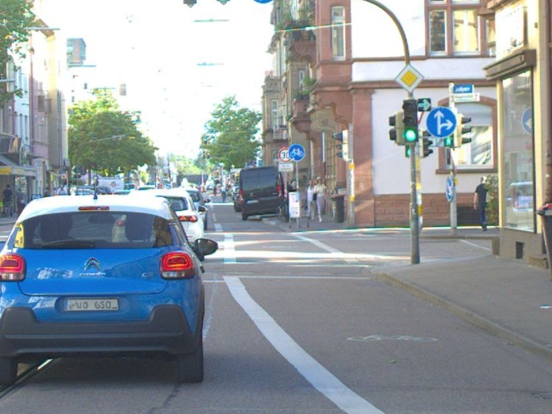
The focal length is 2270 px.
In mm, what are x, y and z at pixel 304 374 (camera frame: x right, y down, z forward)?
(234, 1386, 18885)

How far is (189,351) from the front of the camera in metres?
16.8

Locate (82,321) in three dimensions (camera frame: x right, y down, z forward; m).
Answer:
(-1.42, 0.83, 16.58)

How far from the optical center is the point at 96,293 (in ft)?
55.2

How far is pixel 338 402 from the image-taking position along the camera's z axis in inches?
652

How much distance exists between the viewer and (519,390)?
1763 cm

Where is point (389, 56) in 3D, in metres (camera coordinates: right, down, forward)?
(3.80, -5.00, 76.21)

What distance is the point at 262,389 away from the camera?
17.6m

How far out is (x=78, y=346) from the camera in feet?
54.9

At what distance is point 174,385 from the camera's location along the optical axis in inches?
703

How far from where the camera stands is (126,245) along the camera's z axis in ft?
55.5

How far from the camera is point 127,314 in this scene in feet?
55.0
